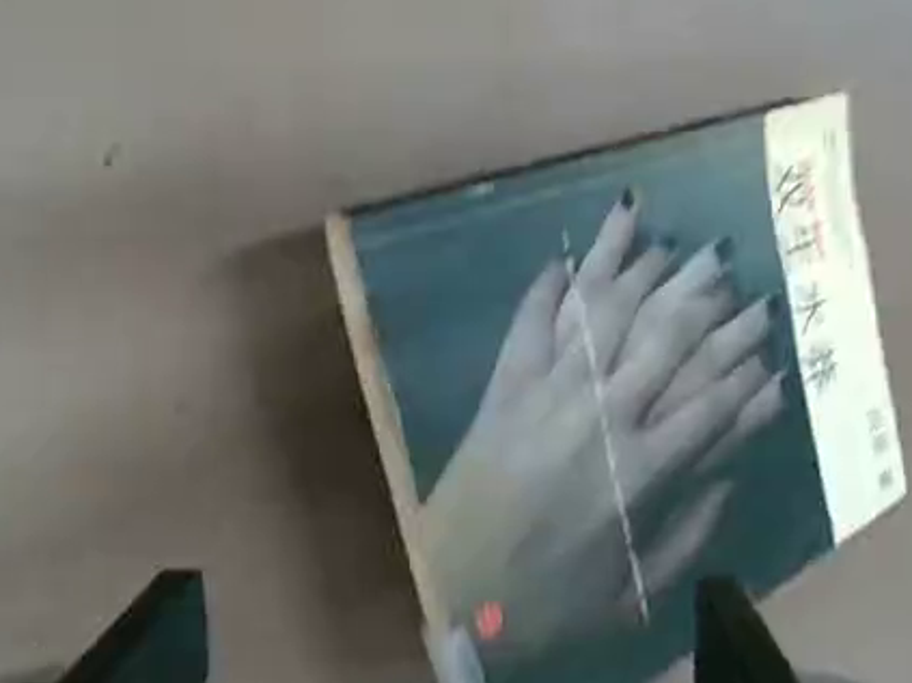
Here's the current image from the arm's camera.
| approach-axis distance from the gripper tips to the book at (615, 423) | 10.0 cm |
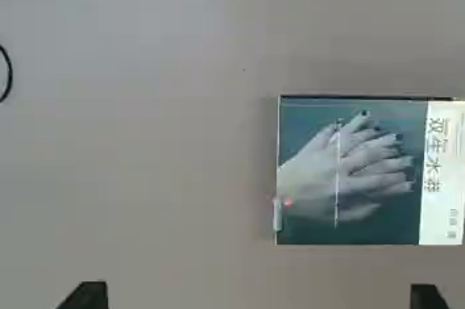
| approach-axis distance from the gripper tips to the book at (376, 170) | 40.2 cm |
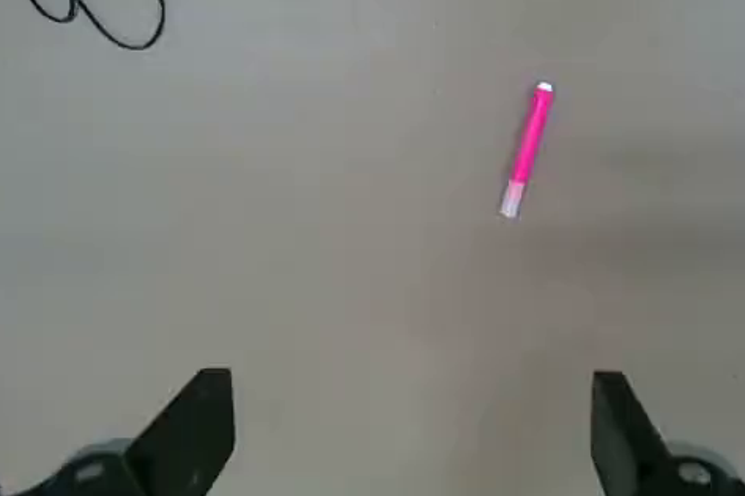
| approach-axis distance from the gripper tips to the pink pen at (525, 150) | 43.8 cm |
